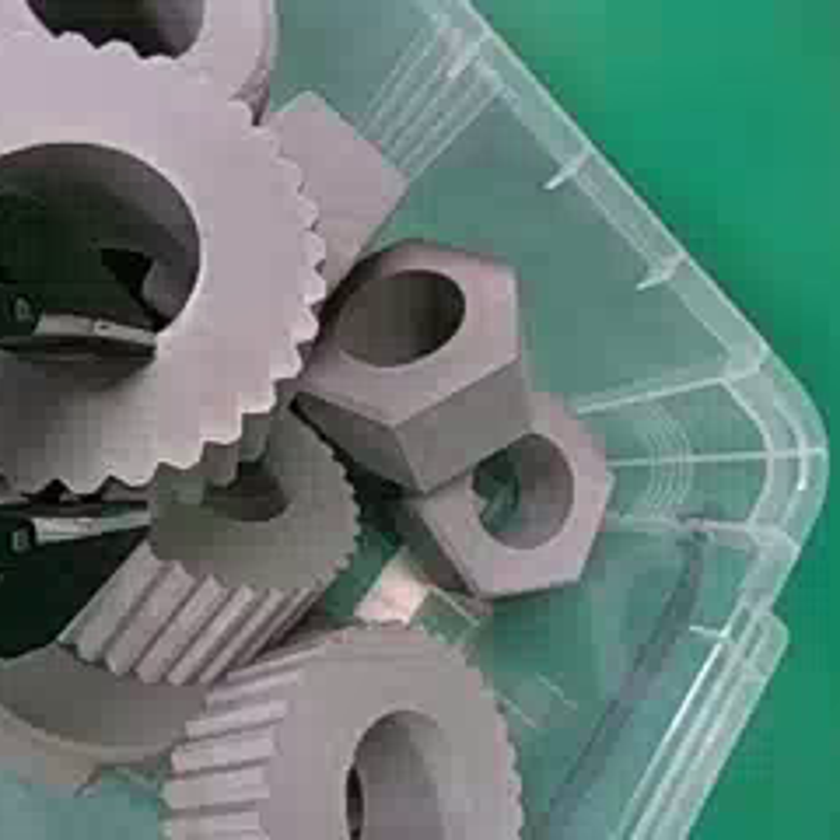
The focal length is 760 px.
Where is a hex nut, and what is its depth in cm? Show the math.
Pixel: (411, 379)
Edge pixels: (389, 476), (471, 253)
Size in pixels = sqrt((471 - 389)**2 + (476 - 253)**2) = 238 px
Real size ~ 9.2 cm
Depth = focal length * real size / size in pixels = 760 * 9.2 / 238 = 29.4 cm
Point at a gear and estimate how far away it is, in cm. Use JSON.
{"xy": [365, 708], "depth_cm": 22.1}
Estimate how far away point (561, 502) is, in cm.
33.9
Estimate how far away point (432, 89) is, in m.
0.25
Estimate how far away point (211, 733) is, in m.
0.22
